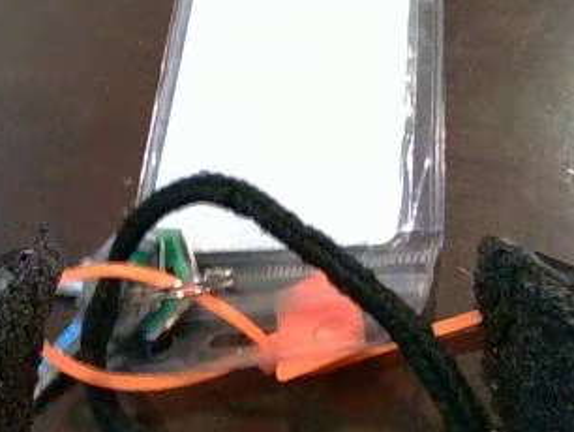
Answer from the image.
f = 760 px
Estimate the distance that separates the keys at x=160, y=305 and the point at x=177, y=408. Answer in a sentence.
Taking depth into account, the keys at x=160, y=305 and the point at x=177, y=408 are 2 centimetres apart.

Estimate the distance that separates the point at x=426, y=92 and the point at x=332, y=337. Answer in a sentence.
Taking depth into account, the point at x=426, y=92 and the point at x=332, y=337 are 5 centimetres apart.

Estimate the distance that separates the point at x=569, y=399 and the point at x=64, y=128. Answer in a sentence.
Taking depth into account, the point at x=569, y=399 and the point at x=64, y=128 are 15 centimetres apart.

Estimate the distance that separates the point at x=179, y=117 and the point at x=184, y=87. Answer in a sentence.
Taking depth into account, the point at x=179, y=117 and the point at x=184, y=87 are 1 centimetre apart.

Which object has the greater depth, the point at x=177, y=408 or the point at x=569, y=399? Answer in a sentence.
Of the point at x=177, y=408 and the point at x=569, y=399, the one with the larger depth is the point at x=177, y=408.

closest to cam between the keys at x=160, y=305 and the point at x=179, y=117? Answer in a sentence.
The keys at x=160, y=305 and the point at x=179, y=117 differ in depth, and the closer of them is the keys at x=160, y=305.

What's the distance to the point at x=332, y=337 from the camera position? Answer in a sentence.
The distance from the camera to the point at x=332, y=337 comes out to 13 centimetres.

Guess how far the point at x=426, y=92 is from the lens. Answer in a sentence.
The point at x=426, y=92 appears at a camera distance of 15 centimetres.

